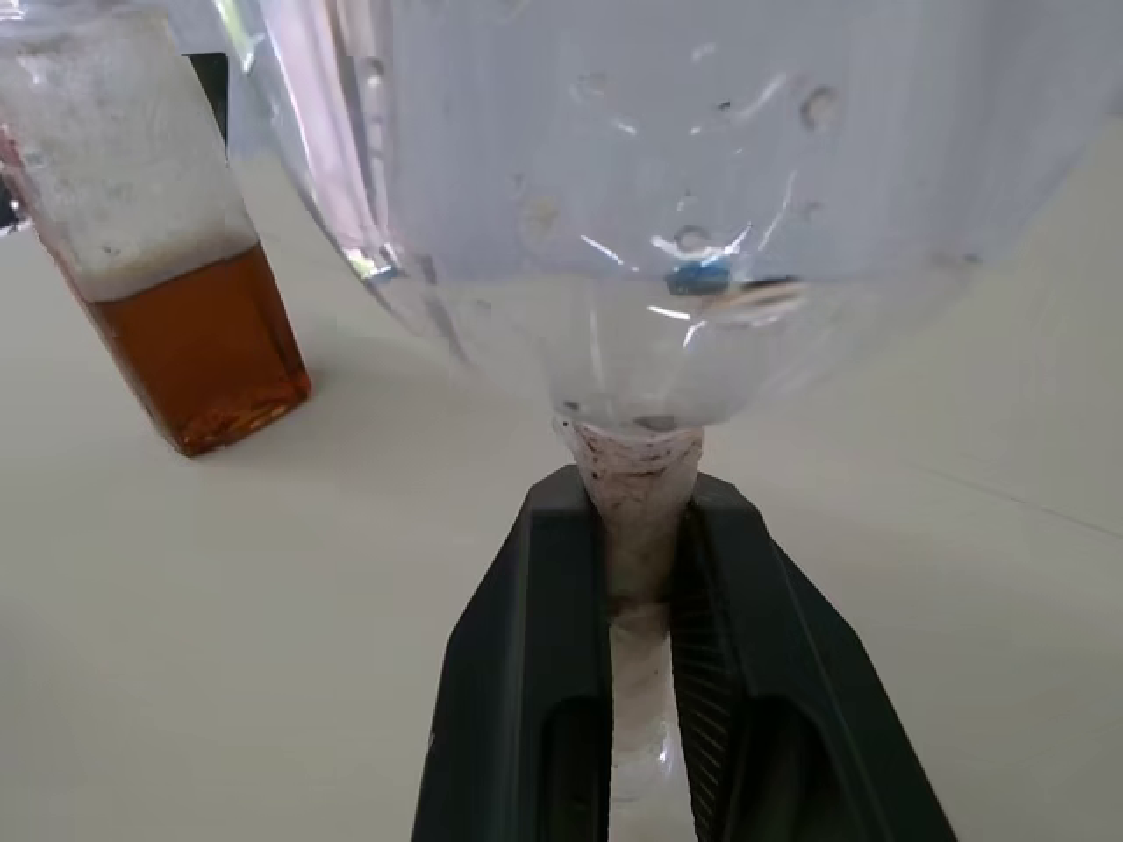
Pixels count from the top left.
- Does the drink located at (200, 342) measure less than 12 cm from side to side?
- Yep.
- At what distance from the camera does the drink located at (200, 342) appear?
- 23.9 cm.
